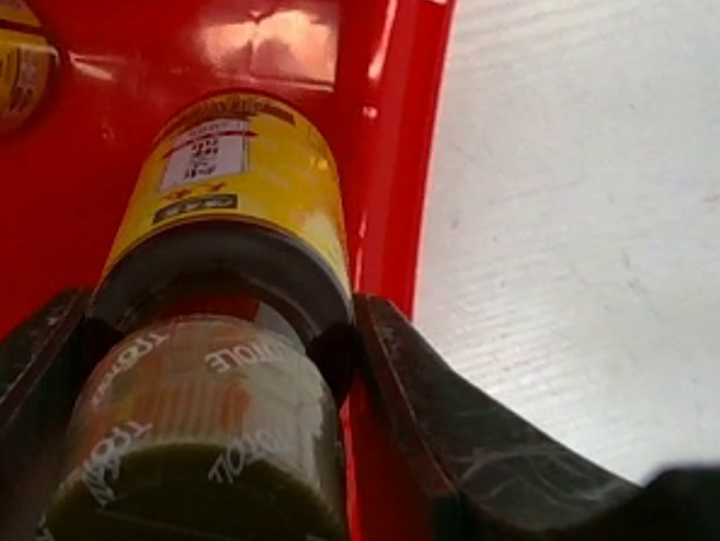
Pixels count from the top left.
camera to the spot at (454, 311) distance pls
Options: 11.2 inches | 20.9 inches | 39.1 inches
11.2 inches
how far away is the spot at (553, 294) from the camera in this shot
Options: 11.3 inches | 22.9 inches
11.3 inches
I'd like to know which is nearer the camera: the spot at (214, 379) or the spot at (129, 263).
Options: the spot at (214, 379) | the spot at (129, 263)
the spot at (214, 379)
What is the depth value of the spot at (553, 42)?
Options: 10.8 inches | 100.5 inches | 22.7 inches | 47.8 inches
10.8 inches
From where this photo was taken, how far away is the spot at (517, 396)?
Options: 18.9 inches | 11.4 inches
11.4 inches
What is the Euclidean distance between the spot at (214, 379) and the spot at (498, 297)?
Options: 7.8 inches | 16.4 inches
7.8 inches
Depth of the spot at (498, 297) from the viewer?
Options: 6.4 inches | 11.2 inches | 3.6 inches
11.2 inches
dist the spot at (129, 263) to the spot at (553, 294)?
Options: 7.0 inches | 11.3 inches | 29.0 inches | 18.1 inches
7.0 inches
